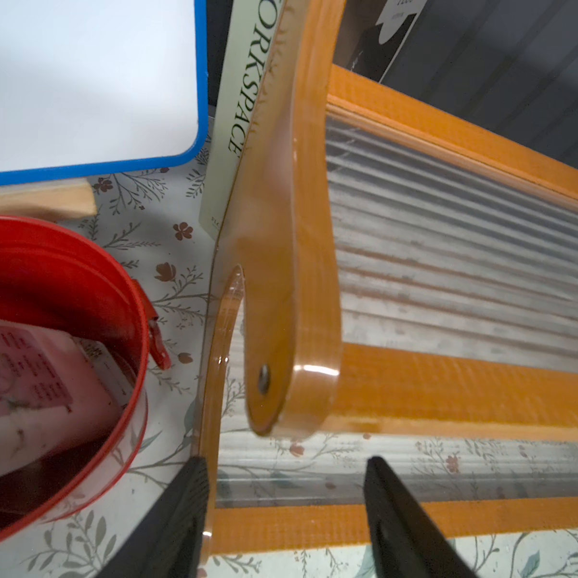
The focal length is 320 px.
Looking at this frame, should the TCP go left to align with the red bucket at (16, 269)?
Yes
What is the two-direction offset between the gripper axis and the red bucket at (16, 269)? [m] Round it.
0.11 m left, 0.03 m up
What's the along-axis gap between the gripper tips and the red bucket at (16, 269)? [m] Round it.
0.06 m
